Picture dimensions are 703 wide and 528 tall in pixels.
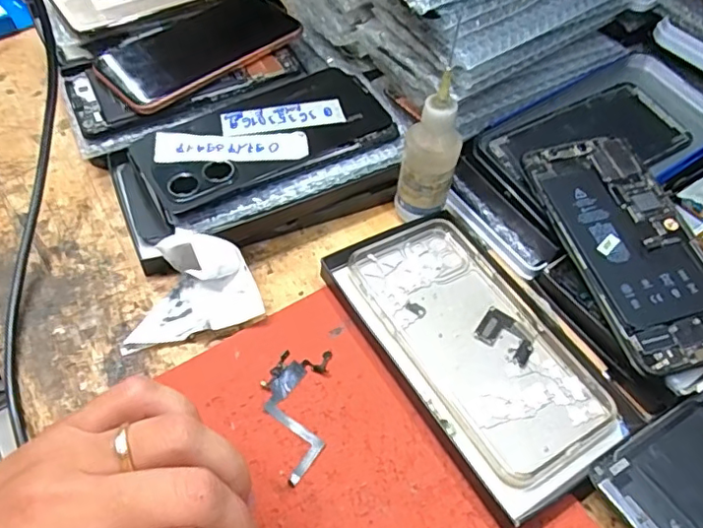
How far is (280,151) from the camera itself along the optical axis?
366 millimetres

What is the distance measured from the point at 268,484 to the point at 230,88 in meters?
0.275

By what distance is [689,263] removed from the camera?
322 mm

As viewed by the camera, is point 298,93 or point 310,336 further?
point 298,93

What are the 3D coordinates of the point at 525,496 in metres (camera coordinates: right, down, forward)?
(0.084, 0.113, 0.278)

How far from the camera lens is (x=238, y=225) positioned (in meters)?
0.348

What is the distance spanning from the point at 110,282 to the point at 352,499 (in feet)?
0.638

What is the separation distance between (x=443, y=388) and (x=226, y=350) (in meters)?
0.122

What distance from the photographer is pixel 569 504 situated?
0.925 feet

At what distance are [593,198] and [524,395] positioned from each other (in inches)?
4.96

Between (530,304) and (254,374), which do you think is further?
(530,304)

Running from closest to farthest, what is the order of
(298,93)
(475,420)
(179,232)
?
(475,420), (179,232), (298,93)

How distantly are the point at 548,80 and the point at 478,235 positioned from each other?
12.6 centimetres

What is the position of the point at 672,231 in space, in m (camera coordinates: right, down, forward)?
(0.188, -0.019, 0.335)

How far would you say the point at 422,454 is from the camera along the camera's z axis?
11.52 inches

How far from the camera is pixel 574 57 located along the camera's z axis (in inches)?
16.09

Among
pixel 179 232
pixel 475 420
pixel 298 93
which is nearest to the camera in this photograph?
pixel 475 420

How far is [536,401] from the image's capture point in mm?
312

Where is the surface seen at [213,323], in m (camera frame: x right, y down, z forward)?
(-0.079, 0.034, 0.328)

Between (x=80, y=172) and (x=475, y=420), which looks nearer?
(x=475, y=420)

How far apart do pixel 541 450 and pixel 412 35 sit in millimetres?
250

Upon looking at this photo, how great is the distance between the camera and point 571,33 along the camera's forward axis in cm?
38.0

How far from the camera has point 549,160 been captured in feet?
1.189
